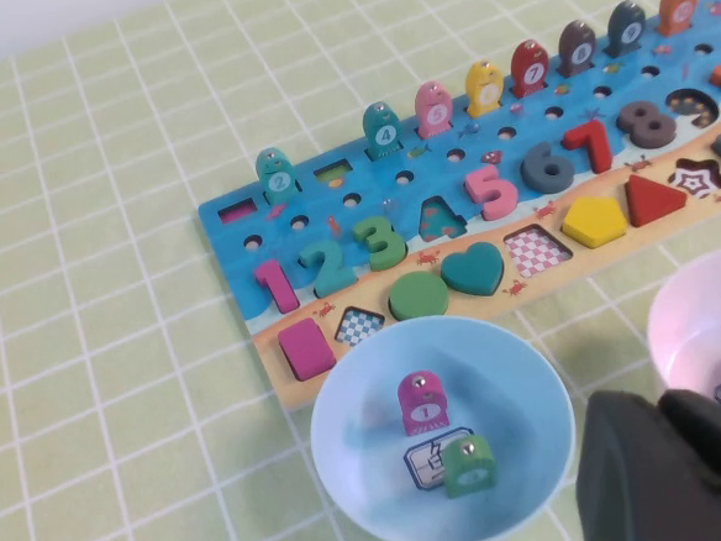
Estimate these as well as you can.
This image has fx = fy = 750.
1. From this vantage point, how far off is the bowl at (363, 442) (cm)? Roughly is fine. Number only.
39
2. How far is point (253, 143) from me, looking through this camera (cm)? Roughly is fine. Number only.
56
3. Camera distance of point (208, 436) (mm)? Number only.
407
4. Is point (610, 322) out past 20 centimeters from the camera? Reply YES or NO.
YES
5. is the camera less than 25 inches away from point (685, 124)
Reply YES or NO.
YES
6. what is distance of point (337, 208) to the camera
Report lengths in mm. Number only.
497
